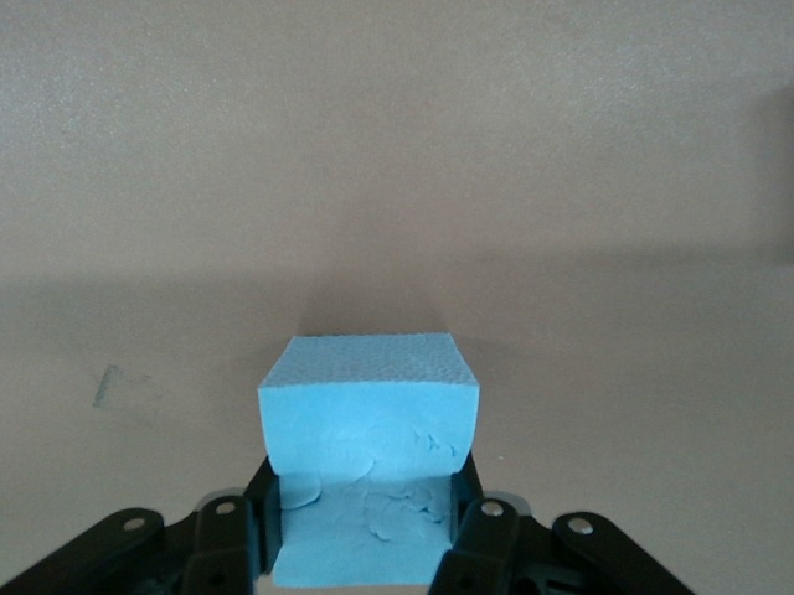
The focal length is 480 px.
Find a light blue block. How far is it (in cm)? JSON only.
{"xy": [370, 414], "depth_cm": 12.6}
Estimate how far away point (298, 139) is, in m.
0.163
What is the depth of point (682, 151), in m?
0.168
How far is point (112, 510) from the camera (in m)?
0.198
